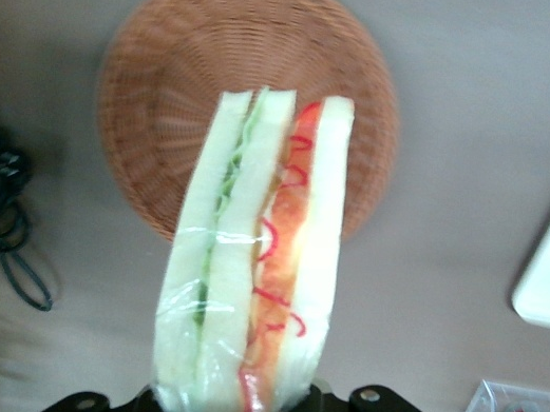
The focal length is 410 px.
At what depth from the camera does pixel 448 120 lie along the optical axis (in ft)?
1.41

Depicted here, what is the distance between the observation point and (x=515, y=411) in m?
0.56

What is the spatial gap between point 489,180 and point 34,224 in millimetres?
554

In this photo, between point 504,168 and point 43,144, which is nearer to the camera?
point 504,168

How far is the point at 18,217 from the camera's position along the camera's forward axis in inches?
20.50

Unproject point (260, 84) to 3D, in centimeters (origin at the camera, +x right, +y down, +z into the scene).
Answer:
(-1.4, -12.4, 42.5)

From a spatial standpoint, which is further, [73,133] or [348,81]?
[73,133]

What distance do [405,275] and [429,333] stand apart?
0.326 ft

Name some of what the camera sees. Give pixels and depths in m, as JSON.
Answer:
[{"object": "basket", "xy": [147, 89], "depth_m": 0.437}]

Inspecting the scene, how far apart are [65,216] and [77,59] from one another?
19.1 cm

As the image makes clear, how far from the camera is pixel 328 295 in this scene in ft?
0.36

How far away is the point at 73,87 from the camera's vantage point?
18.09 inches

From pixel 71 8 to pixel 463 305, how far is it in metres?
0.56

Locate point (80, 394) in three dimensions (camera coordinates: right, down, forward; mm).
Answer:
(-49, 48, 105)

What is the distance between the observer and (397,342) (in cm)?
54.6

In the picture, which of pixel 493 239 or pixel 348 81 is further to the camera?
pixel 493 239

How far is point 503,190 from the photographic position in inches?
17.77

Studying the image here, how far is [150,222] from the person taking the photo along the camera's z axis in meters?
0.46
